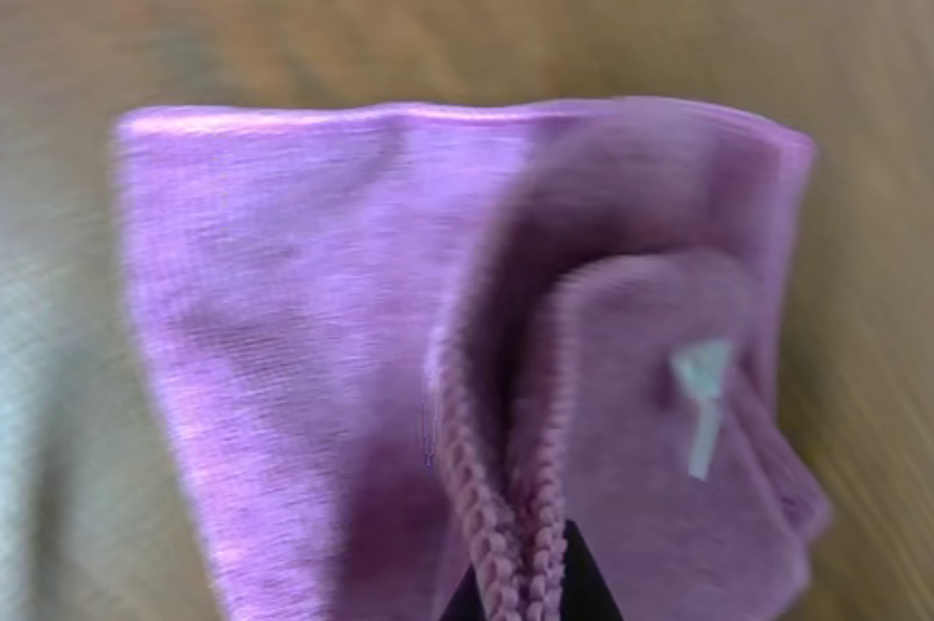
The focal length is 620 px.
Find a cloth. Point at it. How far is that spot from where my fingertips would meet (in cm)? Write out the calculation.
Where the fingertips would meet: pixel (528, 570), depth ~ 9.5 cm
Cloth: pixel (430, 275), depth ~ 14.8 cm
Ahead = object depth - fingertip depth = 14.8 - 9.5 = 5.3 cm
Right of the fingertips ~ -2.3 cm
Down from the fingertips ~ -5.1 cm
Straight-line distance = sqrt(ahead**2 + right**2 + down**2) = sqrt(5.3**2 + (-2.3)**2 + (-5.1)**2) = 7.7 cm
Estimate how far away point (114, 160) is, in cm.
12.4
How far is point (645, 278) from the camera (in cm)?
16.8
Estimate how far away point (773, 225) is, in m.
0.20
